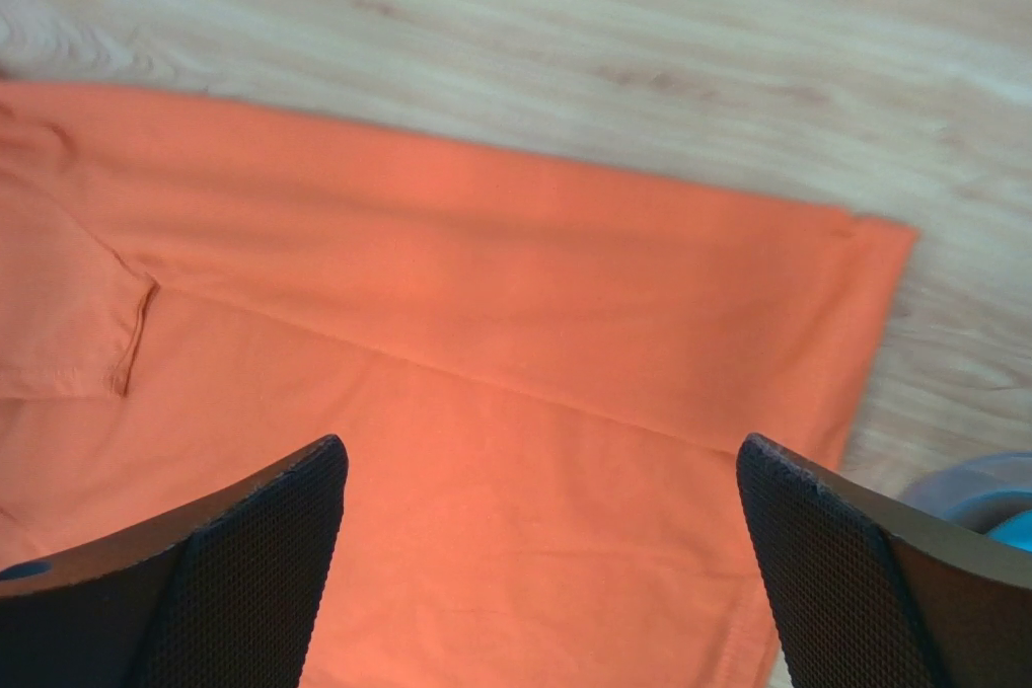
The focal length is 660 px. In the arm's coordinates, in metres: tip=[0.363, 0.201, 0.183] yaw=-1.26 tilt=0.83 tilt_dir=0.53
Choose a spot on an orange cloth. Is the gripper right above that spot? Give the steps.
Orange cloth: pixel (517, 350)
Where the gripper would land: (631, 371)
Offset right in the image: about -0.058 m
Offset up in the image: about 0.010 m
Image right, in the arm's axes = (cos(yaw), sin(yaw)) = (cos(-1.26), sin(-1.26)) = (0.306, -0.952)
Image up, in the arm's axes = (-sin(yaw), cos(yaw)) = (0.952, 0.306)
Move = offset right * image right + offset up * image up = -0.058 * (0.306, -0.952) + 0.010 * (0.952, 0.306) = (-0.008, 0.058) m
Target = tip + move = (0.363, 0.201) + (-0.008, 0.058) = (0.355, 0.259) m
Length of the move = sqrt((-0.008)^2 + 0.058^2) = 0.059 m
Lined up (within 0.02 m)? 0.059 >= 0.02, so no
